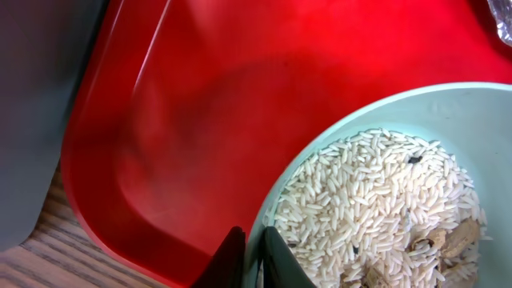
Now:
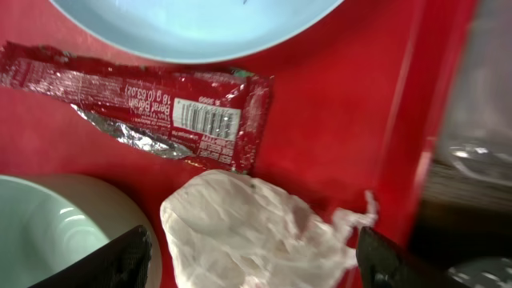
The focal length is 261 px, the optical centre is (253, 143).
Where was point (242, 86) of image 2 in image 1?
out of view
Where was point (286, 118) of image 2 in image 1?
out of view
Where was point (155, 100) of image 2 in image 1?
out of view
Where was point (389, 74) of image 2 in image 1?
out of view
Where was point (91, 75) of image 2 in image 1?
out of view
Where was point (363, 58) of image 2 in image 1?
out of view
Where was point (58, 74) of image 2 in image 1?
out of view
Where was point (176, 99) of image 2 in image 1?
out of view
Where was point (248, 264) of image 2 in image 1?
out of view
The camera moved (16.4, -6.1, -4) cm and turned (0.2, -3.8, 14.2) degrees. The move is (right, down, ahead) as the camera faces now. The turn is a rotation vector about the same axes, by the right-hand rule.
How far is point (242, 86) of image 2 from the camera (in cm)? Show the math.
In image 1: out of view, so can't triangulate
Depth by eye ≈ 13.1 cm
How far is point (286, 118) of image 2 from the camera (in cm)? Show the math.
In image 1: out of view, so can't triangulate
Depth by eye ≈ 13.6 cm
